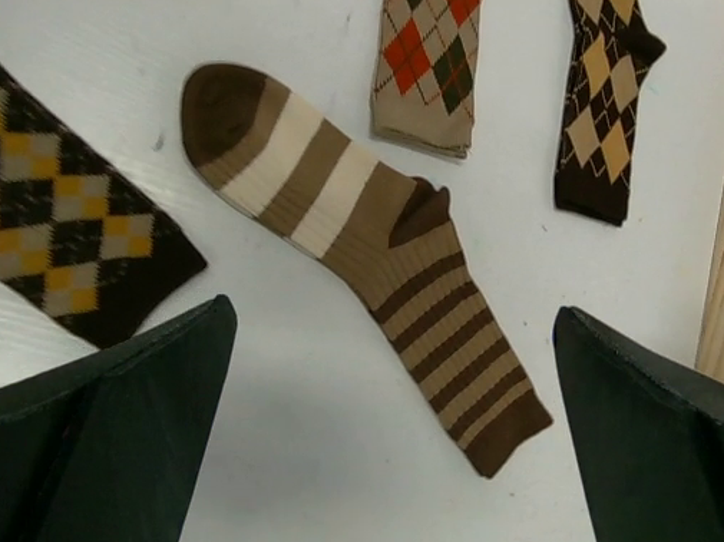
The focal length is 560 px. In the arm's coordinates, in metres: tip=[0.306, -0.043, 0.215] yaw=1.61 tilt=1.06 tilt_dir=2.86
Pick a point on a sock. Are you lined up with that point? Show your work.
Sock: at (377, 224)
Going straight down, the gripper lands at: (236, 306)
Offset right in the image ≈ 0.085 m
Offset up in the image ≈ 0.054 m
Image right, in the arm's axes = (cos(yaw), sin(yaw)) = (cos(1.61), sin(1.61)) = (-0.039, 0.999)
Image up, in the arm's axes = (-sin(yaw), cos(yaw)) = (-0.999, -0.039)
Move = offset right × image right + offset up × image up = 0.085 × (-0.039, 0.999) + 0.054 × (-0.999, -0.039) = (-0.057, 0.083) m
Goal = tip + move = (0.306, -0.043) + (-0.057, 0.083) = (0.249, 0.040) m
Length of the move = √((-0.057)² + 0.083²) = 0.101 m
Lined up (within 0.02 m)? 0.101 ≥ 0.02, so no
